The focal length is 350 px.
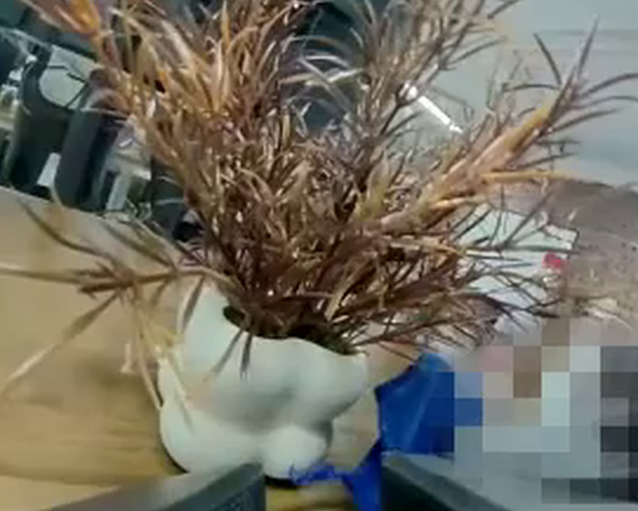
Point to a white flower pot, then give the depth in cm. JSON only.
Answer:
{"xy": [260, 394], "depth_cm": 14.0}

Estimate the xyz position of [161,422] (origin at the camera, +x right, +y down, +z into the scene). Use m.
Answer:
(-0.075, 0.078, 0.149)

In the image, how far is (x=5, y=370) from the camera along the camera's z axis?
0.145m

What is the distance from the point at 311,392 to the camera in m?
0.147

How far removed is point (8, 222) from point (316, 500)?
0.418m

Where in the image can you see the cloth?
(408, 413)

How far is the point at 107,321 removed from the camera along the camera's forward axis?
243 millimetres

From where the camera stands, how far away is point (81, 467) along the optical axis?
4.68 inches

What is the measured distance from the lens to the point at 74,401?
0.501 feet

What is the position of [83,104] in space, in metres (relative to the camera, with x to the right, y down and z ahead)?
(-0.421, -0.281, 0.557)

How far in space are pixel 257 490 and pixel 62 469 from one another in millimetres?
97

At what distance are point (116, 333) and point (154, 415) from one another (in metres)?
0.089

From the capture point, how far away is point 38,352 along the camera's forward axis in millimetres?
171

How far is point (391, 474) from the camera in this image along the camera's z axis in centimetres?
8.5

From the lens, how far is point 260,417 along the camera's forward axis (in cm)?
14.6
